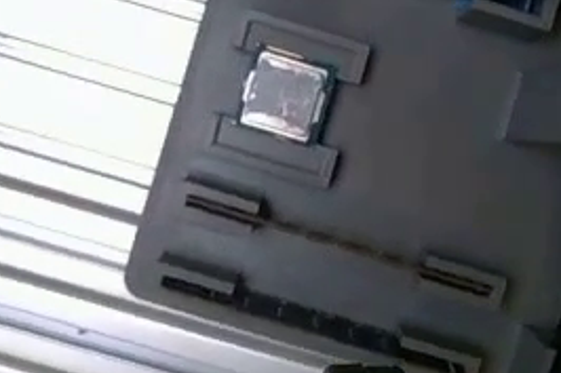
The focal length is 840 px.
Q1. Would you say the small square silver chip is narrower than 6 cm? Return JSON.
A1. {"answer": true}

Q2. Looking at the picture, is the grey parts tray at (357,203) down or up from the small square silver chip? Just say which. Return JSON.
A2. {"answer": "down"}

